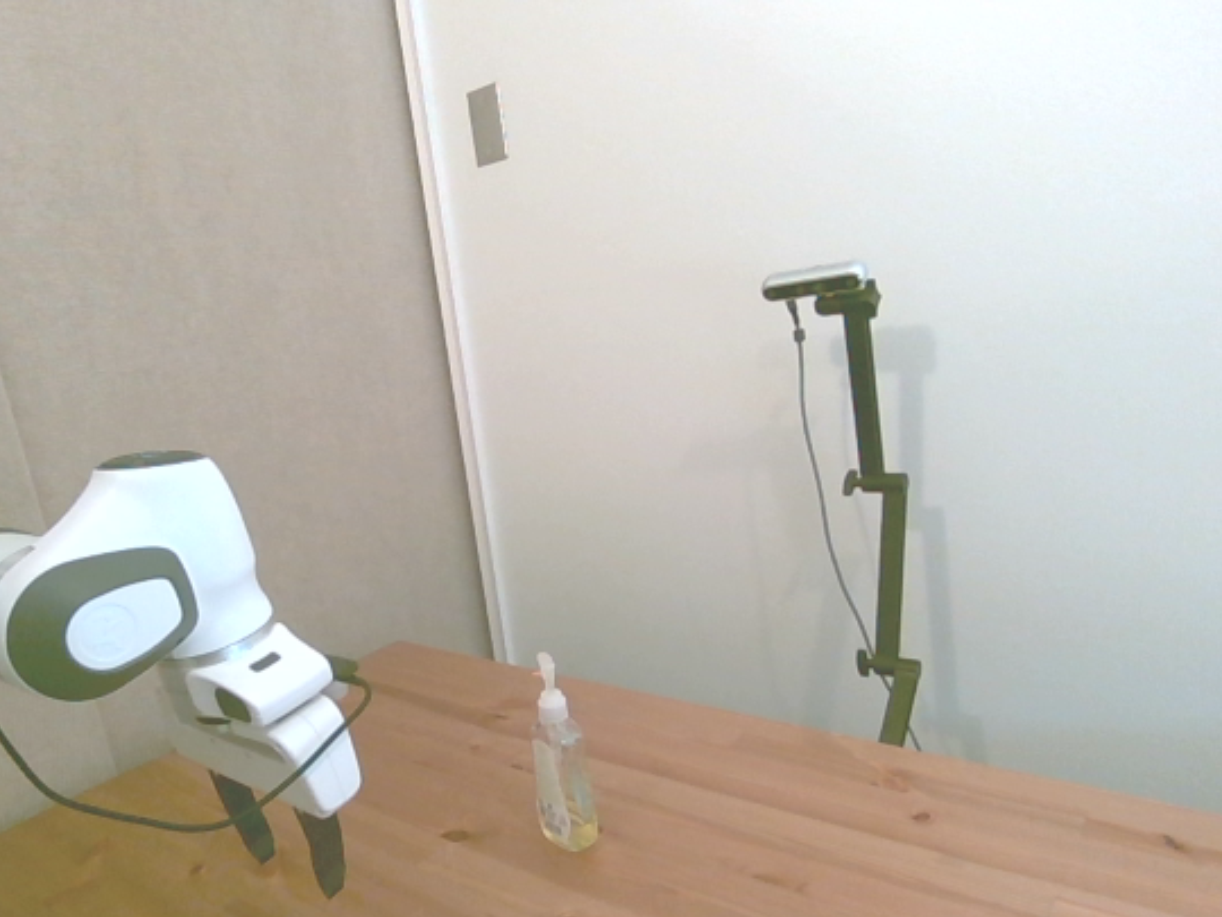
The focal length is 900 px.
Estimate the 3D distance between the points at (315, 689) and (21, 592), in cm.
18.7
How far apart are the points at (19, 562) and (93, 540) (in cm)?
4.4
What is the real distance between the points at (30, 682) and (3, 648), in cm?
2.4
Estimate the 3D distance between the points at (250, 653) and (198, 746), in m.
0.13
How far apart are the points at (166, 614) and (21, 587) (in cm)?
7.9
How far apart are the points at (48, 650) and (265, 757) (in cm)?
17.5
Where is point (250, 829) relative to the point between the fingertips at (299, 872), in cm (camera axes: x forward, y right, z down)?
0.8, -4.2, -3.2
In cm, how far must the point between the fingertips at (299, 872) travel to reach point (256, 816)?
5.7
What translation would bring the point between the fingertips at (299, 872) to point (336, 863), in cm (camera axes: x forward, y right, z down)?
-3.8, 3.7, -2.1
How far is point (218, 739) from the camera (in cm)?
66.7
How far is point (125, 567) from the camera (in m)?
0.53
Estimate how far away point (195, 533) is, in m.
0.58
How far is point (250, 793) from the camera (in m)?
0.72
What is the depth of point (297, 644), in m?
0.63
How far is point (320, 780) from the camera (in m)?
0.60
